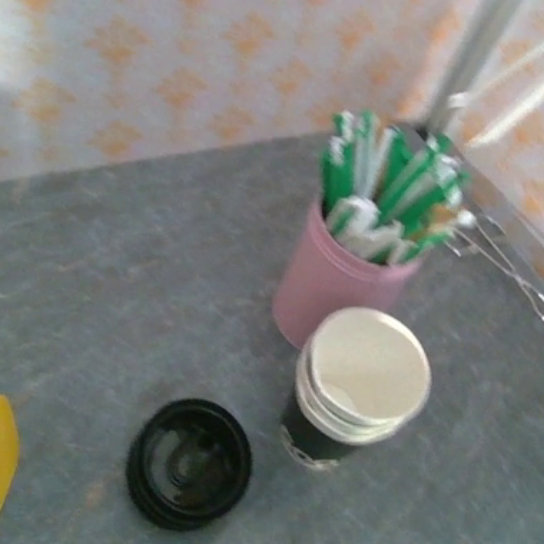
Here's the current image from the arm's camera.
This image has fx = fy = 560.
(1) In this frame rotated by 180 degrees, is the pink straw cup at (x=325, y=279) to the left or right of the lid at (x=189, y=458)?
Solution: left
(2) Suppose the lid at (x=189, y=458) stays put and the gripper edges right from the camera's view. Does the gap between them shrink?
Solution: no
